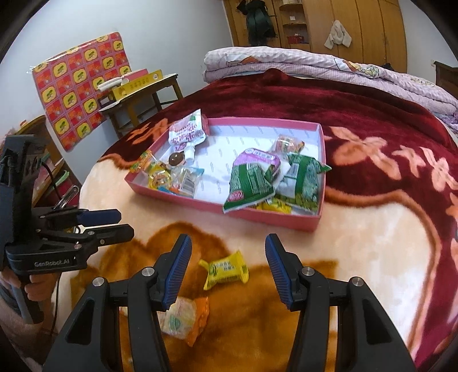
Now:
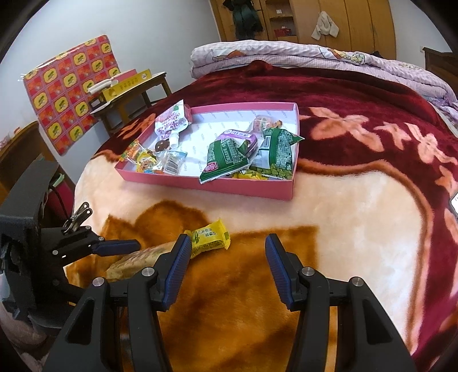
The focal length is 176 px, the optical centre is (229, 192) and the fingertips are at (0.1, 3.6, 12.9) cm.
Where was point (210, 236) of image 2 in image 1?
[229, 270]
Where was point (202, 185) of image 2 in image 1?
[224, 214]
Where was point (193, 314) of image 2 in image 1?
[210, 343]
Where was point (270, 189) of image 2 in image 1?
[295, 221]
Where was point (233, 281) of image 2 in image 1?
[252, 314]
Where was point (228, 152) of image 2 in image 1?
[255, 181]
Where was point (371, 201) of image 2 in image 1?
[388, 234]
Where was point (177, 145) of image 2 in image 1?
[192, 160]
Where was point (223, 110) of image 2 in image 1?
[243, 124]
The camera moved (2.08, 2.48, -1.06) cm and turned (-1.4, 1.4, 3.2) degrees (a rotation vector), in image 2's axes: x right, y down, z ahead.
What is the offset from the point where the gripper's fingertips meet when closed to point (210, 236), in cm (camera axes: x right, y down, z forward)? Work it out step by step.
Match in image 1: (229, 270)
Lens distortion: too large to triangulate
Depth by eye ≈ 16.0 cm
Right of the camera = (x − centre x) × depth ÷ focal length = (210 − 229) × 16.0 ÷ 176 = -1.7 cm
Down from the camera = (y − centre y) × depth ÷ focal length = (236 − 192) × 16.0 ÷ 176 = 4.0 cm
Offset = (right, down, depth) − fingertips = (-1.7, 4.0, 16.0) − (0.1, 3.6, 12.9) = (-1.8, 0.4, 3.1) cm
Between the fingers? no
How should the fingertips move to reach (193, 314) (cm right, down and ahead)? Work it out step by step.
Match in image 1: (210, 343)
Lens distortion: too large to triangulate
Depth by eye ≈ 13.0 cm
Right of the camera ≈ -3.3 cm
Down from the camera ≈ 11.2 cm
Offset = (right, down, depth) − fingertips = (-3.3, 11.2, 13.0) − (0.1, 3.6, 12.9) = (-3.4, 7.6, 0.1) cm
Between the fingers? no
